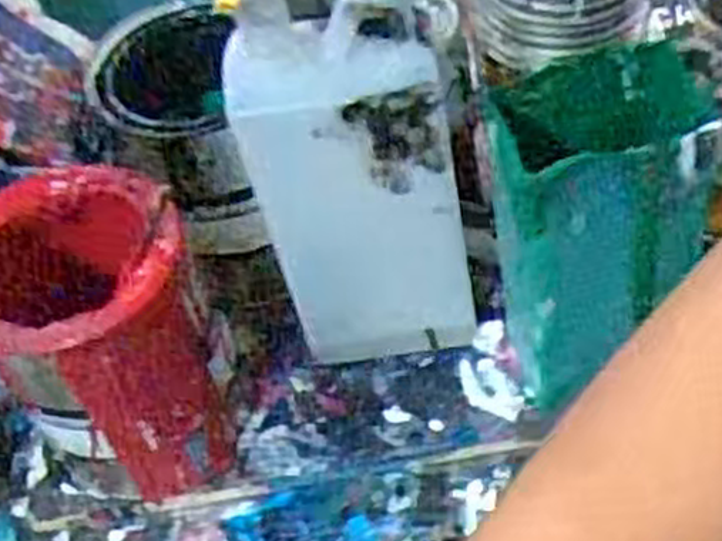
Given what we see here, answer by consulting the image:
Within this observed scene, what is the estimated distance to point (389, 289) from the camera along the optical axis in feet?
1.986

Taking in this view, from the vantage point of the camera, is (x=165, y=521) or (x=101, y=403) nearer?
(x=101, y=403)

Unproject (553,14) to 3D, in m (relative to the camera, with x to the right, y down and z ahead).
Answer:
(0.106, -0.140, 0.624)

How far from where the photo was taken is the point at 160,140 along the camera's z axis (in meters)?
0.614

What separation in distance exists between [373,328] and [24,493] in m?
0.213

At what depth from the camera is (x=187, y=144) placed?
615 millimetres

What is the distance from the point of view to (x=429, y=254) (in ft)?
1.912

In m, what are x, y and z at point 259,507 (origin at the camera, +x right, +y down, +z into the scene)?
(-0.055, 0.129, 0.613)

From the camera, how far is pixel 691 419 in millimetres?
323

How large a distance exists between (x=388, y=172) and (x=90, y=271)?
148mm

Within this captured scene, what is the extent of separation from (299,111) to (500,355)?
7.96 inches

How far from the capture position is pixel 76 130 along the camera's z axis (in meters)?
0.619

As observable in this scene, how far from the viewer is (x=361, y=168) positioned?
1.753 ft

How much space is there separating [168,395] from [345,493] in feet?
0.354

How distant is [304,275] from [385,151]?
0.102 meters

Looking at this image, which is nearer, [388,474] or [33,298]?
[33,298]

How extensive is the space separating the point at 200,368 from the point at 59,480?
0.113 metres

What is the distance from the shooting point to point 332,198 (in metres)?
0.551

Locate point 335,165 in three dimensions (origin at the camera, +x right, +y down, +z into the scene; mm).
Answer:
(-11, -48, 533)

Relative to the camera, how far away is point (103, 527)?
2.051 ft

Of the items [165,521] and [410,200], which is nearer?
[410,200]
